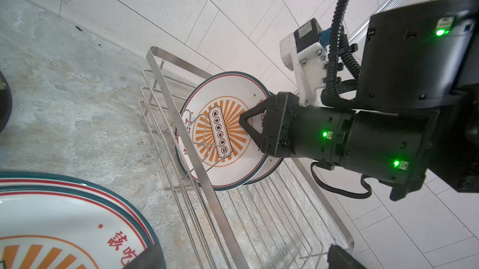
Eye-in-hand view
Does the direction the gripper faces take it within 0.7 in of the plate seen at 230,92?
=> Nope.
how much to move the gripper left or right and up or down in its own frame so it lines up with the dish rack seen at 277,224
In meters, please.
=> Right: 0.082 m, down: 0.232 m.
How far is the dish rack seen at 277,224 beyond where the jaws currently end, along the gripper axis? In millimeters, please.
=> ~232 mm.
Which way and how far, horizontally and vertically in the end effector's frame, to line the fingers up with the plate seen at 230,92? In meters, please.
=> Left: 0.019 m, up: 0.040 m.
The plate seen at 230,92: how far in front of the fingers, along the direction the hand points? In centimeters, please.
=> ~25.1 cm.
